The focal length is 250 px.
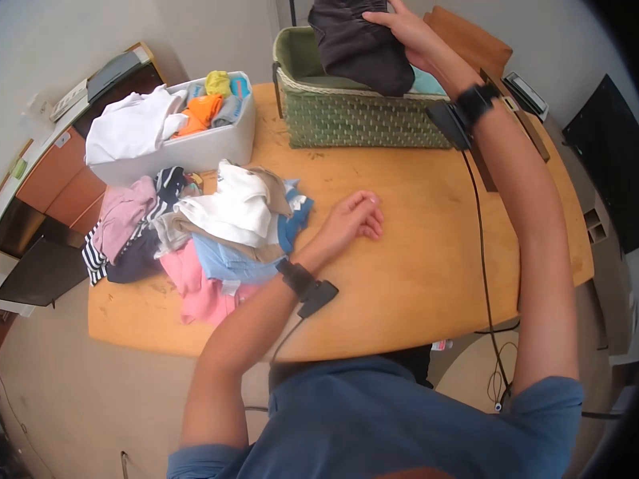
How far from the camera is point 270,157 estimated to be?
50.5cm

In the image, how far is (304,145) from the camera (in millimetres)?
491

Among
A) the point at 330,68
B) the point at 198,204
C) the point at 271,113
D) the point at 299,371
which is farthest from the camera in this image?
the point at 271,113

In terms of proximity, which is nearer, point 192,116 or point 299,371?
point 192,116

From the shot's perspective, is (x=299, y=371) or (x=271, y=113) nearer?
(x=299, y=371)

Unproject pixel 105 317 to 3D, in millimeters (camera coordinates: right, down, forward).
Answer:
(-474, 178, 376)

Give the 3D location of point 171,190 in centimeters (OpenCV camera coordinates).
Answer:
(-27.1, -9.2, 38.9)

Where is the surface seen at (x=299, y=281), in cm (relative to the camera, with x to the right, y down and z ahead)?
(-2.9, 6.2, 36.1)

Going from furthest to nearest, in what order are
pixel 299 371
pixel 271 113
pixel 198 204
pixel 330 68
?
pixel 271 113 > pixel 299 371 > pixel 198 204 > pixel 330 68

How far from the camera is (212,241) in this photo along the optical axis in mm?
365

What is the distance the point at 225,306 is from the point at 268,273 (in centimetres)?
9.4

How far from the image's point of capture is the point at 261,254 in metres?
0.379

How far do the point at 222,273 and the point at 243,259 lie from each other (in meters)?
0.040

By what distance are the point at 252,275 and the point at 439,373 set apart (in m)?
1.226

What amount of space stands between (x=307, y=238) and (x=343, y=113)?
0.239 metres

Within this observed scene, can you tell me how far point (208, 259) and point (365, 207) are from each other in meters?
0.249

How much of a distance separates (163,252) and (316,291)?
0.867ft

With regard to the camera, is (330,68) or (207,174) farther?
(207,174)

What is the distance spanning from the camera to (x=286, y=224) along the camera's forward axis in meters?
0.404

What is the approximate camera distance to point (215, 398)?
258 mm

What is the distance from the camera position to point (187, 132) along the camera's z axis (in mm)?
372

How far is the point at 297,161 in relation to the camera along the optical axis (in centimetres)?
49.7

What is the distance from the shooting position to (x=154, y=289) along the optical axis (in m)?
0.400
